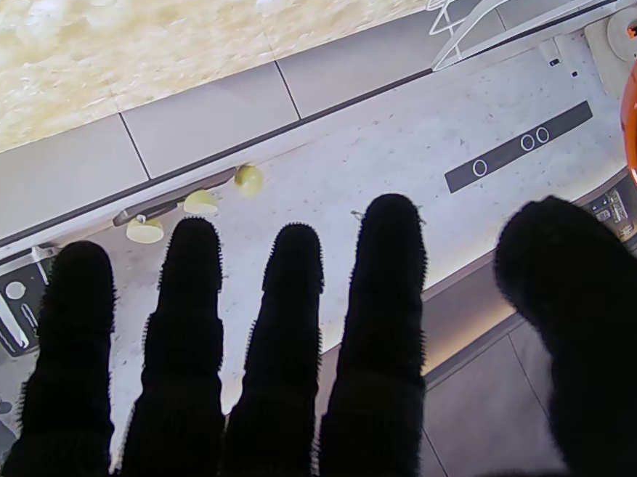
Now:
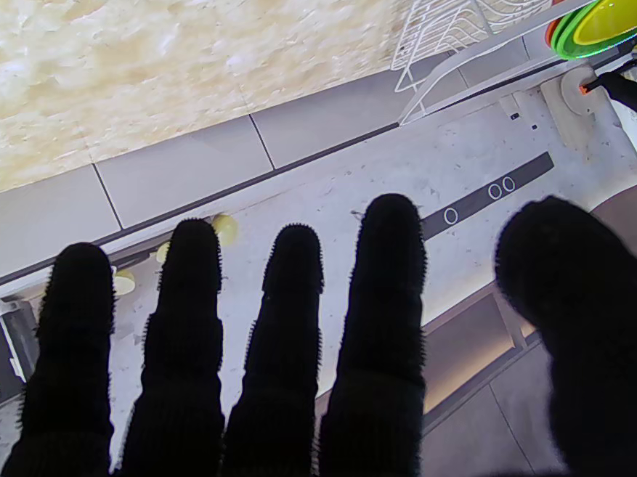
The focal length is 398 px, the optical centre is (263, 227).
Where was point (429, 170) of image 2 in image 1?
[460, 120]
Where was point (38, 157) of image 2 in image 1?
[68, 105]
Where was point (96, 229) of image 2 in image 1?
[124, 179]
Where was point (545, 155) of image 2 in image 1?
[584, 105]
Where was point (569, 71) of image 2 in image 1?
[617, 12]
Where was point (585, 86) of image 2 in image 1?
[633, 28]
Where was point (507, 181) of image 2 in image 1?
[541, 132]
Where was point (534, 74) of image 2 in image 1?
[578, 16]
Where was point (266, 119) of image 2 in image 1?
[292, 65]
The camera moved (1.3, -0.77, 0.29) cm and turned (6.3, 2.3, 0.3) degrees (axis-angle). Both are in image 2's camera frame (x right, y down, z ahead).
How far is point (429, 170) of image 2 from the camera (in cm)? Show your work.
In image 1: (460, 120)
Lens distortion: small
Without the rotation = (460, 120) rotated by (-6.3, -2.3, -0.3) degrees = (436, 166)
Parallax in x = 436 − 429 = 7 px, too small to triangulate
Depth by eye ≈ 71.6 cm
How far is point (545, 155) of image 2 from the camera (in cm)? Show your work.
In image 1: (584, 105)
Lens distortion: small
Without the rotation = (584, 105) rotated by (-6.3, -2.3, -0.3) degrees = (550, 153)
Parallax in x = 550 − 545 = 5 px, too small to triangulate
Depth by eye ≈ 83.7 cm
